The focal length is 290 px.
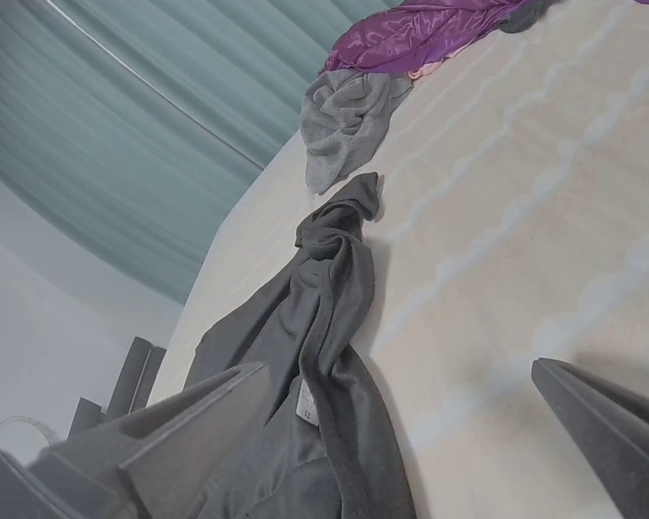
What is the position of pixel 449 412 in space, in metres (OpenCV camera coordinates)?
(0.061, 0.081, 0.133)

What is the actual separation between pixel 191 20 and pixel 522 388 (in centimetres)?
188.2

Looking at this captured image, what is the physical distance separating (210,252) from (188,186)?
74.5 centimetres

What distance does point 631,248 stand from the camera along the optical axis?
0.273ft

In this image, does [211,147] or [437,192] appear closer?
[437,192]

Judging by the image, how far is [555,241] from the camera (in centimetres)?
12.0

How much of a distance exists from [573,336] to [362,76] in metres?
0.45

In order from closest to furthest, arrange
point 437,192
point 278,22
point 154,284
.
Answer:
1. point 437,192
2. point 278,22
3. point 154,284

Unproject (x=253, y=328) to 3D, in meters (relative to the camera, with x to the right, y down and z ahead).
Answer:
(-0.093, 0.090, 0.383)

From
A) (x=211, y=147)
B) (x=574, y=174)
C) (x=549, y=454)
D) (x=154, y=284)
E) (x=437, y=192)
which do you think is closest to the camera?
(x=549, y=454)

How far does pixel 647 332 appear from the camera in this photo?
68 millimetres

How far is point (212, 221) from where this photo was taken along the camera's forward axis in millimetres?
2062

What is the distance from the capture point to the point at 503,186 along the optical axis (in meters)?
0.17

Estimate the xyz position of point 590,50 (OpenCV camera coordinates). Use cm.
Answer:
(20.9, -17.0, 13.3)

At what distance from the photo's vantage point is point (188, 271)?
2398 millimetres

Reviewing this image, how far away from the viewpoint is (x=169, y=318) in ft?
8.37

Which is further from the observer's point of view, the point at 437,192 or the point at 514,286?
the point at 437,192

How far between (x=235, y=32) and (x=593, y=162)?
1717mm

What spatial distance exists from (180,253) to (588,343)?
8.250 feet

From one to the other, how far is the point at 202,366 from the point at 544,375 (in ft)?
1.75

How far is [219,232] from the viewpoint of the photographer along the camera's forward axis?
1.53 meters

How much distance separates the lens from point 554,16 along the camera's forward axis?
0.605 feet

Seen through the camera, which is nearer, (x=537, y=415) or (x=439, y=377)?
(x=537, y=415)
